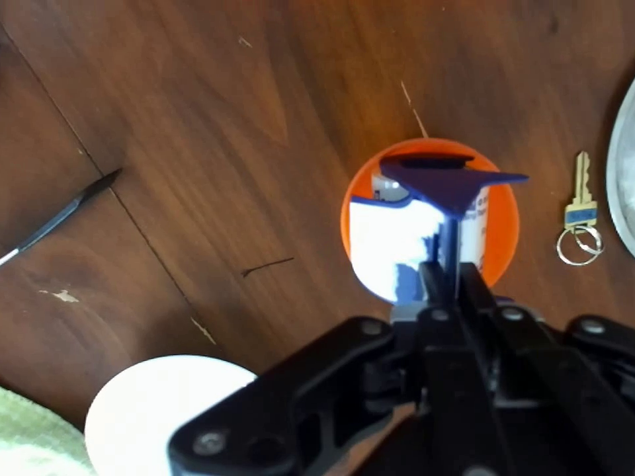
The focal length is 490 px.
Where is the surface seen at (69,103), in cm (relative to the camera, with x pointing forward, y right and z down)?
(27.8, -13.4, -7.3)

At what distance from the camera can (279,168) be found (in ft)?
0.93

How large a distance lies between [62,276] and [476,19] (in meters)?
0.28

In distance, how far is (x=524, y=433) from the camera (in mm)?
85

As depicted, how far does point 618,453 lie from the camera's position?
6.9 centimetres

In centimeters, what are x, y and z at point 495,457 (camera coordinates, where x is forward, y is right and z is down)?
(7.0, 2.6, 3.3)

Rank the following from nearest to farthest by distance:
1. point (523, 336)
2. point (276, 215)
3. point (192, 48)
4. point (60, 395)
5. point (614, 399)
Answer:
point (614, 399) < point (523, 336) < point (192, 48) < point (276, 215) < point (60, 395)

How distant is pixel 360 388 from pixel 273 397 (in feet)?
0.10

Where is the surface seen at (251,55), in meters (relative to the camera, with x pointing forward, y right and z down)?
(0.263, -0.034, -0.097)

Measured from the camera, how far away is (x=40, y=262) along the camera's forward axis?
31.3cm

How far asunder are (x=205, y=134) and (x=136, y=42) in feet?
0.18

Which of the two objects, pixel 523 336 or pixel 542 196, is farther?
pixel 542 196

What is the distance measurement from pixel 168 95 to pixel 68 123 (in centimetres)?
5.8

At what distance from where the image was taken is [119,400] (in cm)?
31.2

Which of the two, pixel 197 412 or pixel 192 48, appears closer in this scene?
pixel 192 48

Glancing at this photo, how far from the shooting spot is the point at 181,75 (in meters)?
0.27

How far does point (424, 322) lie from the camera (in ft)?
0.40

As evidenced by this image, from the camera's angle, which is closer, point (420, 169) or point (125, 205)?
point (420, 169)

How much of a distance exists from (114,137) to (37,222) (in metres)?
0.07

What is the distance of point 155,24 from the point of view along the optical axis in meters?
0.26

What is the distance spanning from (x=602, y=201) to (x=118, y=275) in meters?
0.30

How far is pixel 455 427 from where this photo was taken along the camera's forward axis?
77 mm

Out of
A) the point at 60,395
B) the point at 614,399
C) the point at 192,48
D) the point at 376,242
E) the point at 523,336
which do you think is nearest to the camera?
the point at 614,399
